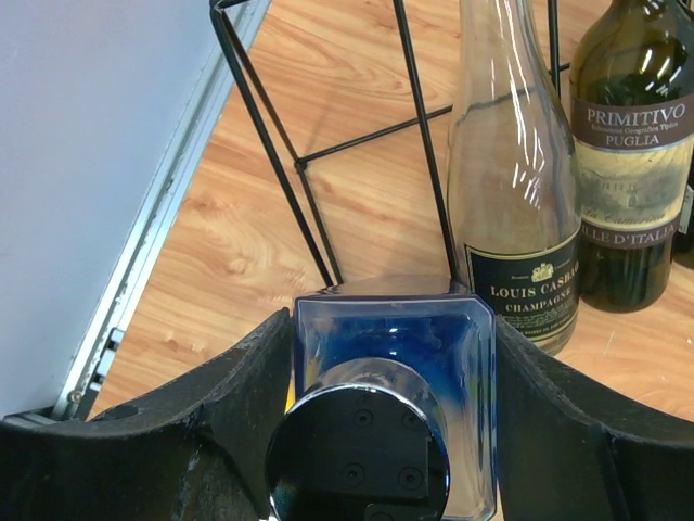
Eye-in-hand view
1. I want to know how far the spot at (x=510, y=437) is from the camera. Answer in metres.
Approximately 0.103 m.
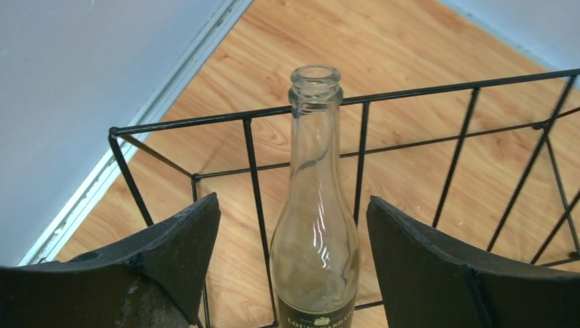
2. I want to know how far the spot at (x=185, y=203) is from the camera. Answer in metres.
Approximately 0.379 m.
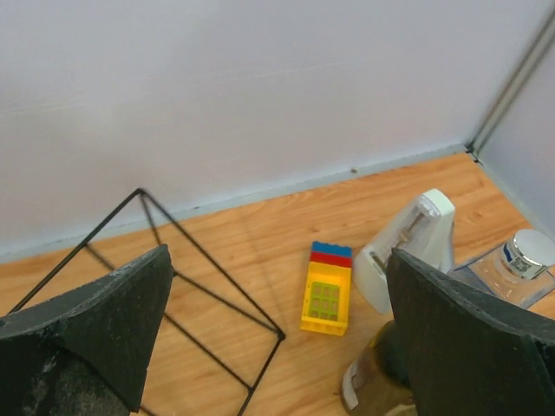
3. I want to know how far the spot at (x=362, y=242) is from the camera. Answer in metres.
Approximately 0.641 m.
